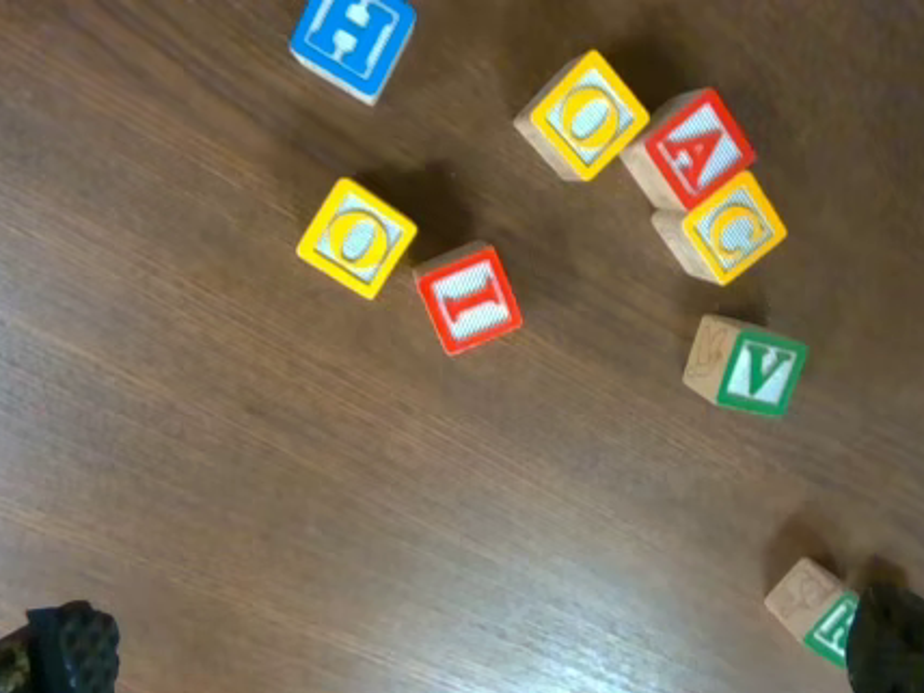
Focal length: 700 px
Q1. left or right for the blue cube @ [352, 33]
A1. left

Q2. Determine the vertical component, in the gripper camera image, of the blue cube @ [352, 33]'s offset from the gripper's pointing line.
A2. 7.6 cm up

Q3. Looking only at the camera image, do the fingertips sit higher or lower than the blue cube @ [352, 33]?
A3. lower

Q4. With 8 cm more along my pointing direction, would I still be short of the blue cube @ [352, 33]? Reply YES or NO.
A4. YES

